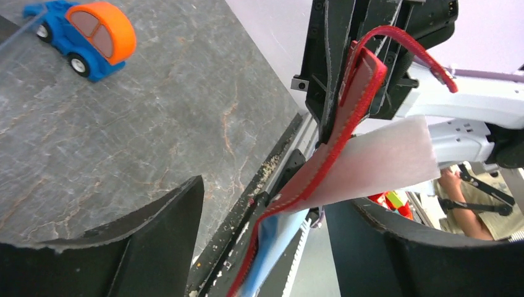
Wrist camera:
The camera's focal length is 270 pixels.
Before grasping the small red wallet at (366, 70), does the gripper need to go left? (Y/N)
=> N
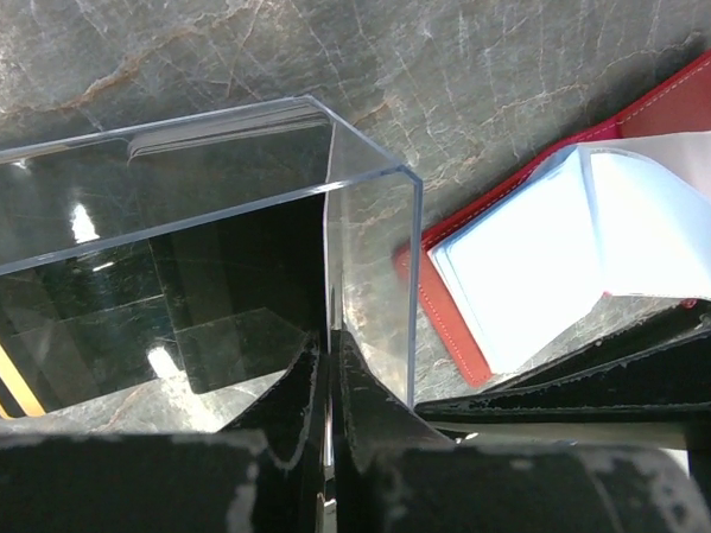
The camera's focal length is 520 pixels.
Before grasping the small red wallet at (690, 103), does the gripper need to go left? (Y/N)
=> N
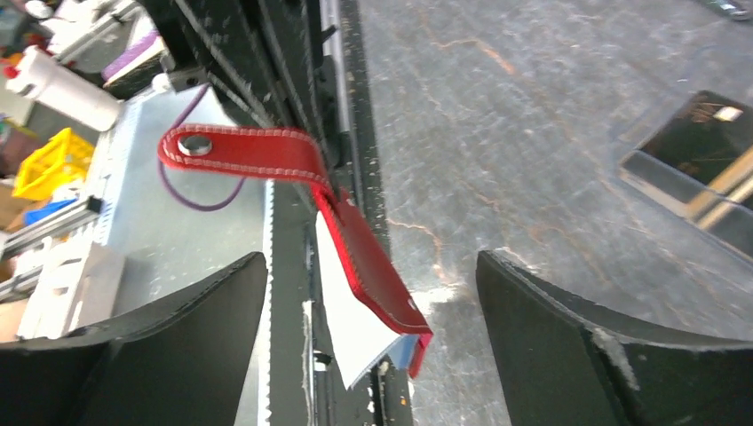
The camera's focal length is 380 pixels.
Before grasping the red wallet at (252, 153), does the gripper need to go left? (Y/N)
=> Y
